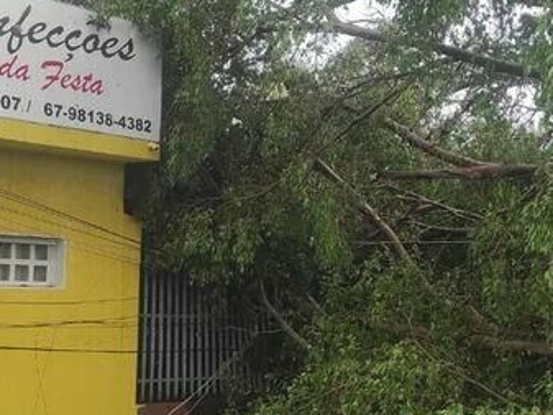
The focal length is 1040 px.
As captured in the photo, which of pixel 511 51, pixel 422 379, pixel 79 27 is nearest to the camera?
pixel 422 379

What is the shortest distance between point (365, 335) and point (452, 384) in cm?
147

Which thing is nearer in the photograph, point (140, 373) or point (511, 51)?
point (511, 51)

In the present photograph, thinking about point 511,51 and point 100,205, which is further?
point 100,205

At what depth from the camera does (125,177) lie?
1116cm

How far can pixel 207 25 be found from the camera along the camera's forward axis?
33.1 ft

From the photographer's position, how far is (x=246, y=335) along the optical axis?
40.4 feet

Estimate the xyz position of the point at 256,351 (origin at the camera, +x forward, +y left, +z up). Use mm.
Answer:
(12444, 232, -1738)

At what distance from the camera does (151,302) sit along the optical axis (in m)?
11.7

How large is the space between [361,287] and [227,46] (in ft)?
9.88

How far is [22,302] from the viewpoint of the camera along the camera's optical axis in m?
10.2

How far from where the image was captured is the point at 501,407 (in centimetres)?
687

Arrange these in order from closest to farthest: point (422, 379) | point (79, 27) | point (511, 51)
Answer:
point (422, 379) → point (511, 51) → point (79, 27)

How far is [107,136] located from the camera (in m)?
10.3

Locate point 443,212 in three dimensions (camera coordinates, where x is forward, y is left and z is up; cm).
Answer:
(1034, -168, -5)

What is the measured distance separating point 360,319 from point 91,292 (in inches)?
136

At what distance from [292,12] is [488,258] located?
2.61 m

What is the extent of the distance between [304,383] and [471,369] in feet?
4.24

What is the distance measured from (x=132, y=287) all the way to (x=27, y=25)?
2988 millimetres

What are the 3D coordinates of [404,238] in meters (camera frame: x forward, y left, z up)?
(10.29, -1.28, -0.31)

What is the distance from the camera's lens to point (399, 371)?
6839 millimetres

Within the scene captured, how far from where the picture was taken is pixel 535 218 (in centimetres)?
589
